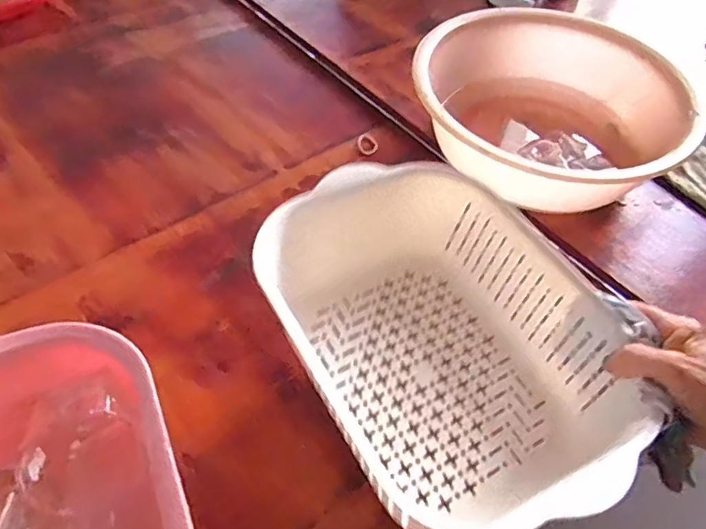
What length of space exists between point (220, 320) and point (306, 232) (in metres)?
0.15

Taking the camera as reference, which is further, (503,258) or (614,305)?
(503,258)

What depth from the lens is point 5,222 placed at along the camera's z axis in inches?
24.37

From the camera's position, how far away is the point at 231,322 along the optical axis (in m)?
0.55

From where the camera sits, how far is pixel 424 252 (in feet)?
1.73

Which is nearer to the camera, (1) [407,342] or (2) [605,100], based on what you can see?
(1) [407,342]

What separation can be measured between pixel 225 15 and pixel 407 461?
77.0cm

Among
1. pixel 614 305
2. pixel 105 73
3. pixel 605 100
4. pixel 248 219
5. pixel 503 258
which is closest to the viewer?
pixel 614 305

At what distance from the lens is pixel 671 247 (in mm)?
601

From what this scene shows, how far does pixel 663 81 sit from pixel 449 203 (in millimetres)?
356

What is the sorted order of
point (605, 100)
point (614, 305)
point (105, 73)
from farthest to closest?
point (105, 73) → point (605, 100) → point (614, 305)

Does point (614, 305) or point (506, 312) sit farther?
point (506, 312)

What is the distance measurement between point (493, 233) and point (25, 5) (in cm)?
85.1

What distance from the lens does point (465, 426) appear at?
1.436 ft

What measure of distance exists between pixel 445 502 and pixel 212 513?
183mm

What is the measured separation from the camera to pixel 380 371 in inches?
18.23

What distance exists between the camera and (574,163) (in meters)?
0.64

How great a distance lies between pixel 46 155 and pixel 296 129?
1.008 feet

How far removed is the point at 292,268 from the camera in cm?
46.7

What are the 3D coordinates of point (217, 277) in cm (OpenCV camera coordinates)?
(-14.2, 1.3, 58.4)

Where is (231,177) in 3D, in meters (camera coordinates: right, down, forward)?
(-0.148, -0.108, 0.677)

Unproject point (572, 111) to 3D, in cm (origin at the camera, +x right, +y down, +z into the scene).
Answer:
(30.1, -21.0, 72.6)

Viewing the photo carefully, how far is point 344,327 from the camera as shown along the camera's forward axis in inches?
19.25
